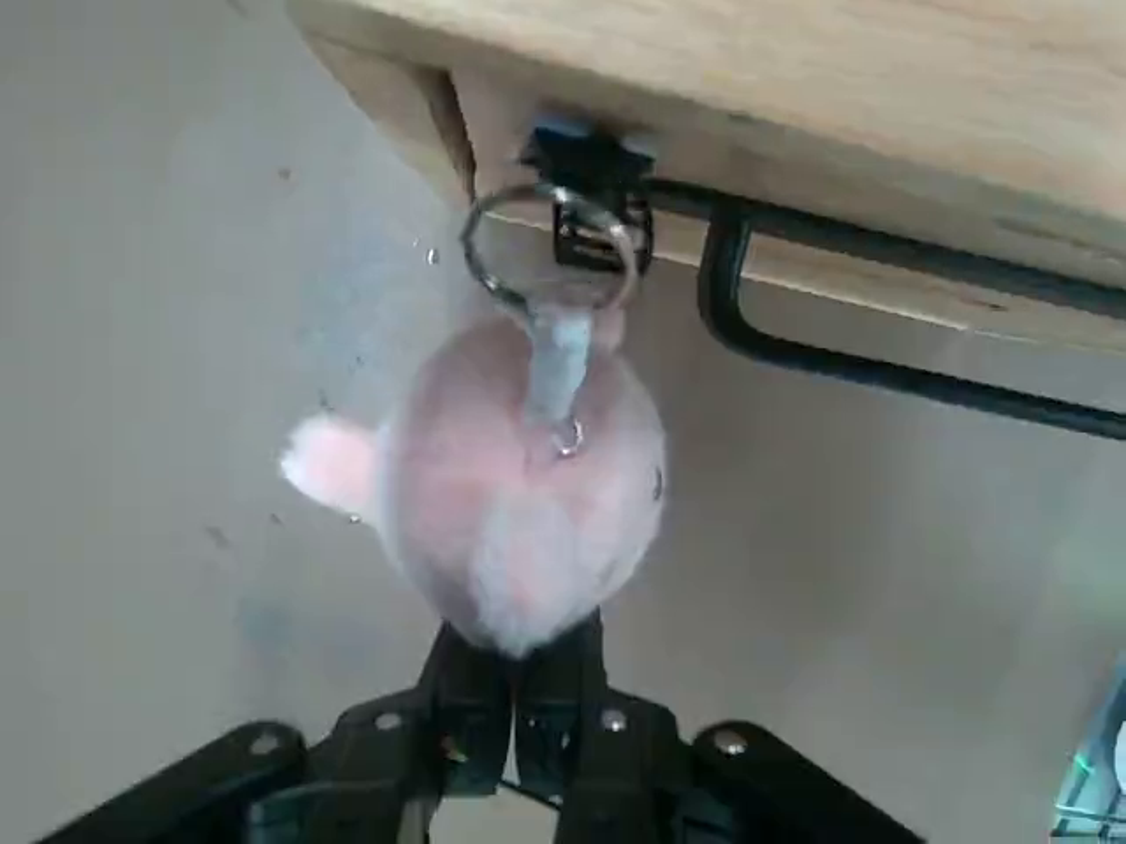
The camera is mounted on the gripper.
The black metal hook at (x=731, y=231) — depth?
151 millimetres
